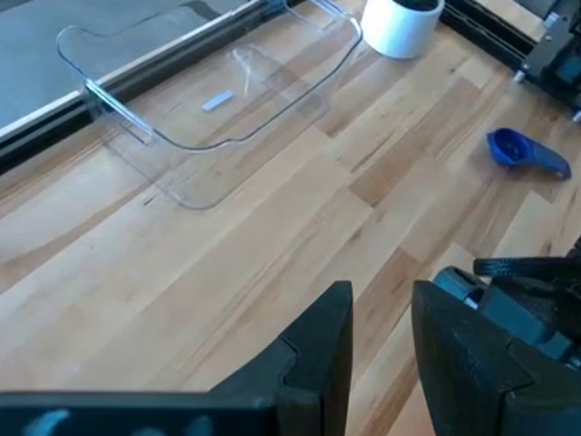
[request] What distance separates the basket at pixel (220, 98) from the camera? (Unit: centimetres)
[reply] Around 52.1 centimetres.
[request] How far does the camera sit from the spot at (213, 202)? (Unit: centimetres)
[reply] Depth: 45.0 centimetres.
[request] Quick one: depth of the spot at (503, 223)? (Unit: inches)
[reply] Maybe 19.4 inches.
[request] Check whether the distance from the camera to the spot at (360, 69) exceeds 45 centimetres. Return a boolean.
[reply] true
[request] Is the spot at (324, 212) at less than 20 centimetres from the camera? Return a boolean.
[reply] false
